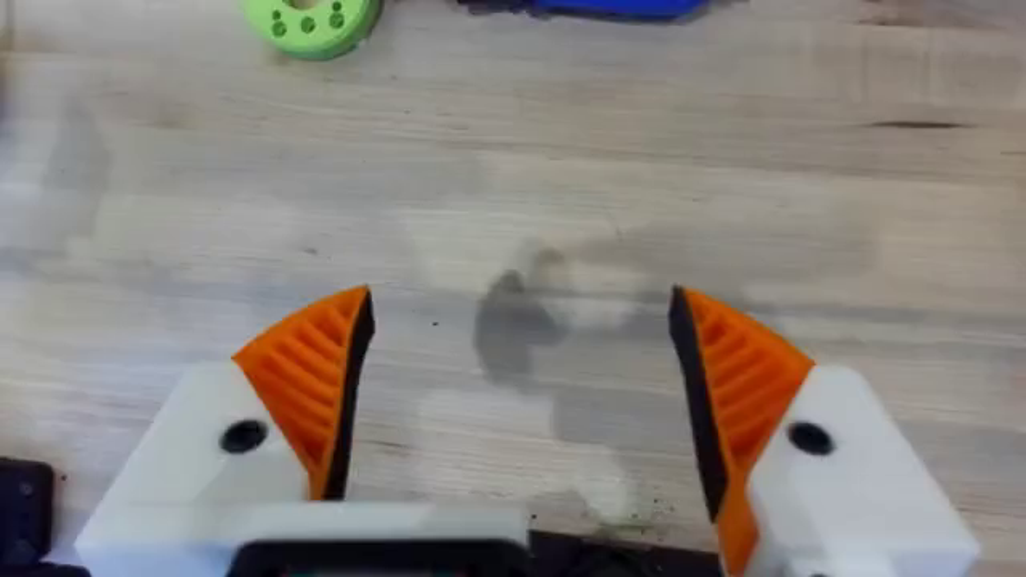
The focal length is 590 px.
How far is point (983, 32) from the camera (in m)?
0.347
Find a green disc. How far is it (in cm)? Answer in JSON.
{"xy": [315, 32], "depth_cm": 36.6}
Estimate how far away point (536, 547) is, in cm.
37.4
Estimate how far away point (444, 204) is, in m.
0.384
